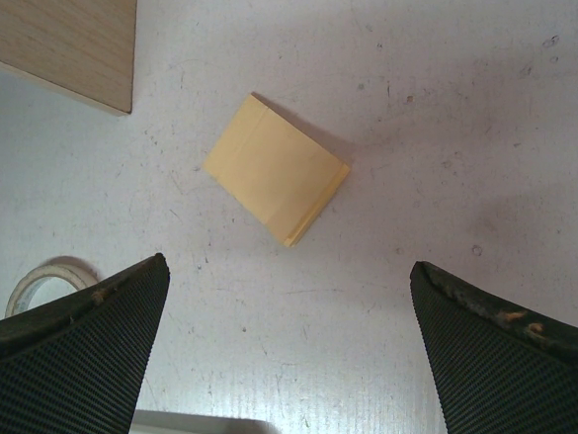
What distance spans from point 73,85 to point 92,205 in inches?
3.16

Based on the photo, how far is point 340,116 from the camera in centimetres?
20.3

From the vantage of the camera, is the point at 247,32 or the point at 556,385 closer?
the point at 556,385

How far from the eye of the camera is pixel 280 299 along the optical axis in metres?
0.208

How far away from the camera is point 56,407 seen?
8.1 centimetres

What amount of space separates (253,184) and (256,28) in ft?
0.302

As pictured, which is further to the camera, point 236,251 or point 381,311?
point 236,251

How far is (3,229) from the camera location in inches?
11.65

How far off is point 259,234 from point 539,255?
13.4 centimetres

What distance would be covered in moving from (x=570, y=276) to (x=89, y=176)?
11.00 inches

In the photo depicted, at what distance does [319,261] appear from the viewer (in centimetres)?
20.1

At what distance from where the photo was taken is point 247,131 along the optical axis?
0.216m

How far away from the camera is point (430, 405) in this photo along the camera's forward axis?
6.95 inches

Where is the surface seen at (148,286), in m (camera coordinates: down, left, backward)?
(0.023, 0.047, -0.130)

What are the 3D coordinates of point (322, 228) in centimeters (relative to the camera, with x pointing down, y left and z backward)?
(0.6, -1.7, -20.2)

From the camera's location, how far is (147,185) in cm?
24.7

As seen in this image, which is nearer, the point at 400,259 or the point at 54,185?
the point at 400,259

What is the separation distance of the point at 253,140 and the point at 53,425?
16.1 cm

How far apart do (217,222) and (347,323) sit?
92mm

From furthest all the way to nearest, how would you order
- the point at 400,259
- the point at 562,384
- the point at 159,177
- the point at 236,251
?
the point at 159,177
the point at 236,251
the point at 400,259
the point at 562,384

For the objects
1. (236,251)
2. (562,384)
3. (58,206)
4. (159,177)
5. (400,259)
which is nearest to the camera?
(562,384)

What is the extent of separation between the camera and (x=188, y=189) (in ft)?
0.772

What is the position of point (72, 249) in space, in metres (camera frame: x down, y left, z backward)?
(0.022, 0.148, -0.267)
